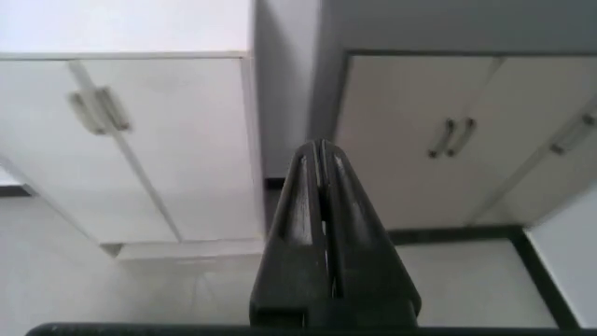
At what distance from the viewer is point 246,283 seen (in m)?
1.06

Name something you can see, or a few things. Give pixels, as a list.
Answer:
- dark-framed cabinet (420, 139)
